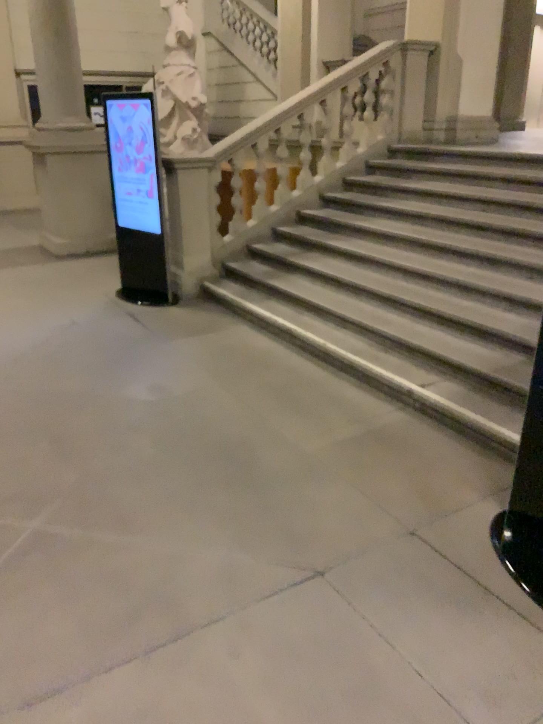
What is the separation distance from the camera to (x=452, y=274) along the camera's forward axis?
4.29 metres

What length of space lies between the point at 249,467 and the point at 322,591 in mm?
925

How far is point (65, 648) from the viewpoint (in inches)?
80.0

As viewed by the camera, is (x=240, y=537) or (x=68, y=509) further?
(x=68, y=509)

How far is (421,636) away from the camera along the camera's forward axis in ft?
6.76

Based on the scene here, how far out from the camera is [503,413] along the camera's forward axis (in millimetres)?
3268

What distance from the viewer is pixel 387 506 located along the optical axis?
109 inches

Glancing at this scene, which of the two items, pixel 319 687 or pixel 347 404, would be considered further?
pixel 347 404

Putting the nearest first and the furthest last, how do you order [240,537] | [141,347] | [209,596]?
[209,596]
[240,537]
[141,347]

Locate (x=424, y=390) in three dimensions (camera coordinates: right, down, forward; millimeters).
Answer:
(918, 216, 3619)

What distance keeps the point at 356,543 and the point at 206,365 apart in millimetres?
2097

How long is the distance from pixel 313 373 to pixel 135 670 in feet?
8.23

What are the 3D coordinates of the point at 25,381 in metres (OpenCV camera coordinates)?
(-1.64, 0.19, 4.06)

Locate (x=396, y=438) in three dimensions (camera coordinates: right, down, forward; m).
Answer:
(0.69, 0.46, 3.34)

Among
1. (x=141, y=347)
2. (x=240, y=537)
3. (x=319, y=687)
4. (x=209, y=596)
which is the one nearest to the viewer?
(x=319, y=687)

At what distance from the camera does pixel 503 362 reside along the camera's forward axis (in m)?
3.55

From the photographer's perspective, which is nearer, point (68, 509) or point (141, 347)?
point (68, 509)

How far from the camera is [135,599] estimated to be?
7.31 feet

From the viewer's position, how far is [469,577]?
232 centimetres

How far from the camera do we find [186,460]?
313cm

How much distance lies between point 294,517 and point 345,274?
105 inches

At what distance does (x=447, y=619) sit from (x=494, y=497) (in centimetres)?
84

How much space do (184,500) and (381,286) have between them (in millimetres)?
2526
